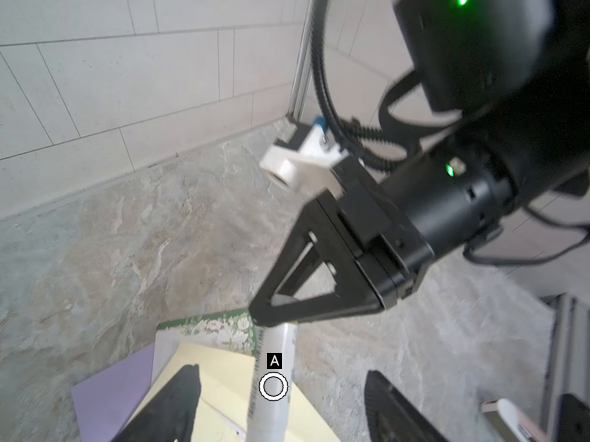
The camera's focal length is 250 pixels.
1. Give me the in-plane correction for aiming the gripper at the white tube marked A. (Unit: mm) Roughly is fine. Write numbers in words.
Four millimetres to the left, fifty-three millimetres down.
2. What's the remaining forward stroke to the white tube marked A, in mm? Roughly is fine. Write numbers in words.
Thirty-two millimetres.
